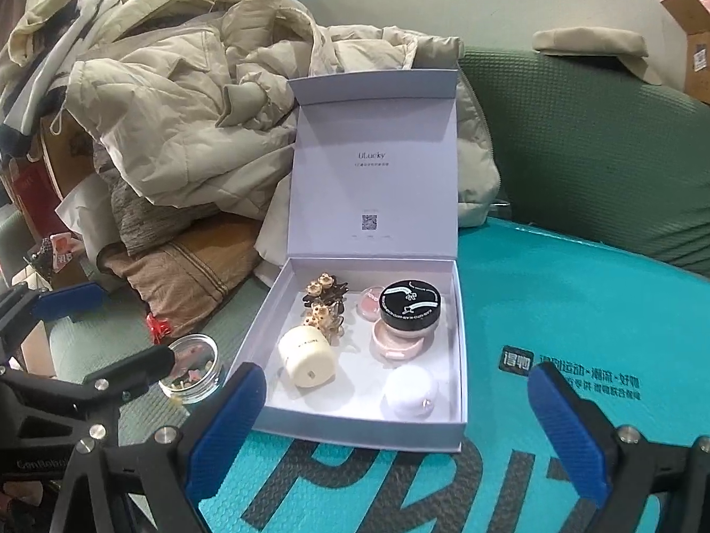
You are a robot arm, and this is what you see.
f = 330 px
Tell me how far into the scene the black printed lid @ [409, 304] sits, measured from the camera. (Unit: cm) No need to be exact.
36 cm.
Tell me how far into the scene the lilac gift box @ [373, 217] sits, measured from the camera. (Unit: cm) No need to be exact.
42 cm.
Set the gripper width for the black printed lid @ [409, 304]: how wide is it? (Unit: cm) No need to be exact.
7 cm.
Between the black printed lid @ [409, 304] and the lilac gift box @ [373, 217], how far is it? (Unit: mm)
133 mm.
